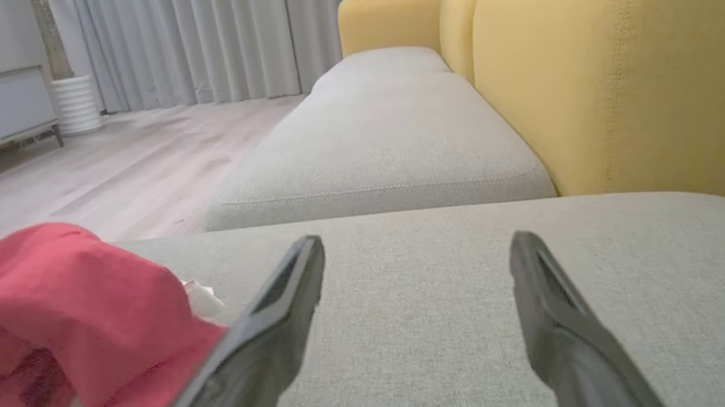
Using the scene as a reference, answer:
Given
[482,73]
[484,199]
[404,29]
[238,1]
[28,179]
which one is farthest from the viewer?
[238,1]

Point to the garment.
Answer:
(43,305)

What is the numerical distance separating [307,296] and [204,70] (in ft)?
13.892

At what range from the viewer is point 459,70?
1.835 metres

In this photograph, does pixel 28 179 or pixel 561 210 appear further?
pixel 28 179

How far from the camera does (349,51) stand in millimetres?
2988

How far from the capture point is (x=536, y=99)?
84.7cm

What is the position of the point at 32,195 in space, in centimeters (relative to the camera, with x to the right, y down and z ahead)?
(-144.3, -3.7, 215.9)

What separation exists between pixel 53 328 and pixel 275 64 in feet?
12.966

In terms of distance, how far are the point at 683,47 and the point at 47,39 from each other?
3.848 meters

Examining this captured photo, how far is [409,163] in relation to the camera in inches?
28.98

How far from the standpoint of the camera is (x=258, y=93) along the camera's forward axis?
4027 mm

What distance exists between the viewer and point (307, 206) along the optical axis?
710mm

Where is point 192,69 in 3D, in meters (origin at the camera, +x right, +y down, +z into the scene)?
(-1.386, -1.104, 3.969)

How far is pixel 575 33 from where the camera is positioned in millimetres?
634

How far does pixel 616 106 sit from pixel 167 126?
322.2cm

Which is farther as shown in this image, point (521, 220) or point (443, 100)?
point (443, 100)

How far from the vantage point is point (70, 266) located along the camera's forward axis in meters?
0.218
